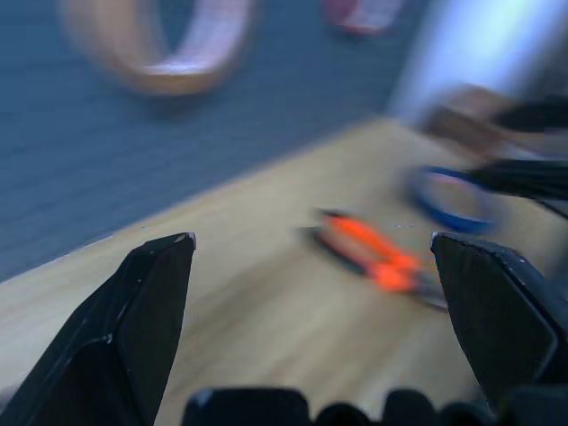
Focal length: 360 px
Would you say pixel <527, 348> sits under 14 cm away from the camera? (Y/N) Y.
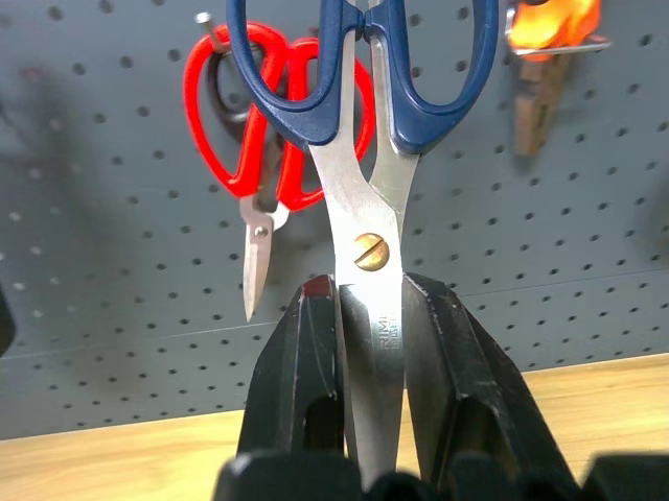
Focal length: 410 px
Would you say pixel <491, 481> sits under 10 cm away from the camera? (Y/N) Y.
